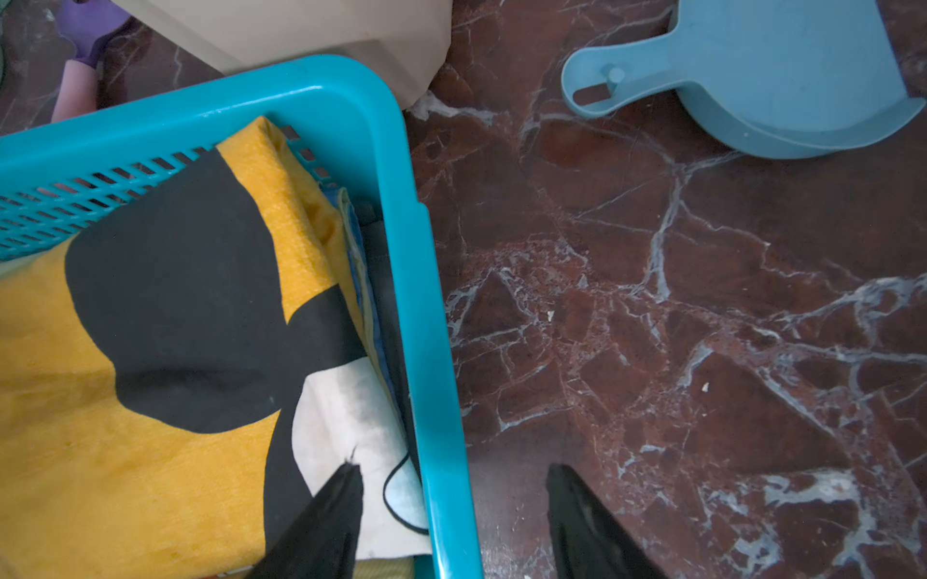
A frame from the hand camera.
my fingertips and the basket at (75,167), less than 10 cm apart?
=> No
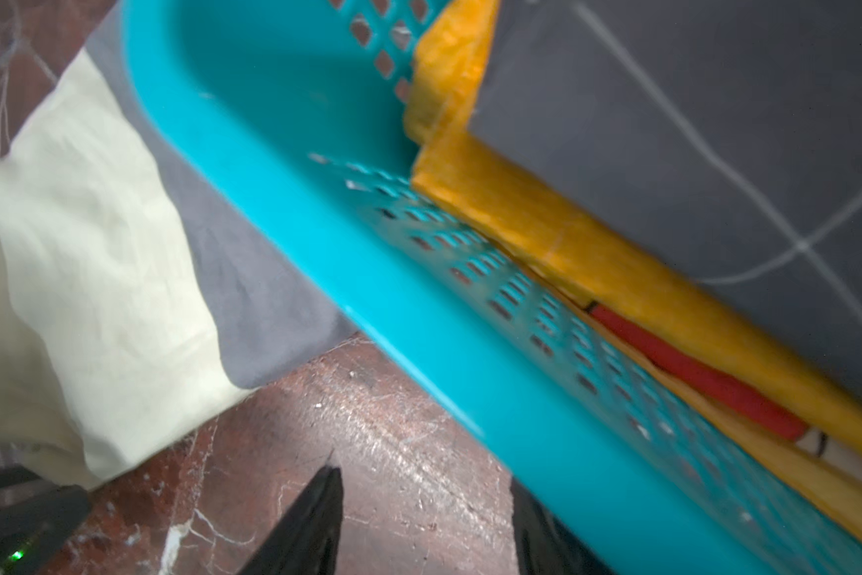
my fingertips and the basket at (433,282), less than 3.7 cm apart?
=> No
